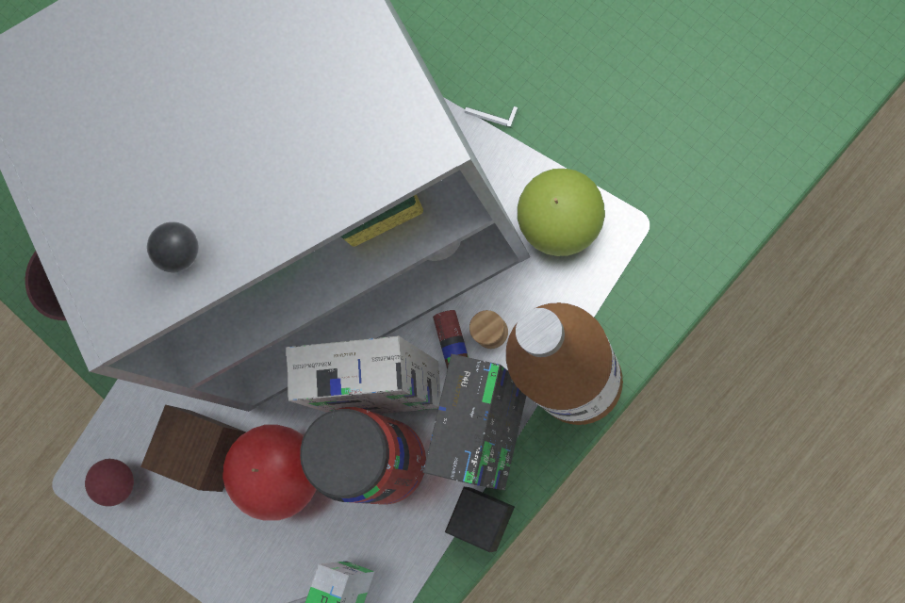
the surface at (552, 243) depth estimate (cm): 108.4
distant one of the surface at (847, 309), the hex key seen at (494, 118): surface at (847, 309)
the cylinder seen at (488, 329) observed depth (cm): 110.7
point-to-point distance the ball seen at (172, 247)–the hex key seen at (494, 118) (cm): 42.2
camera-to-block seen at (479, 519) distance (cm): 106.9
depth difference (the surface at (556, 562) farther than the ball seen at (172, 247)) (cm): 119.5
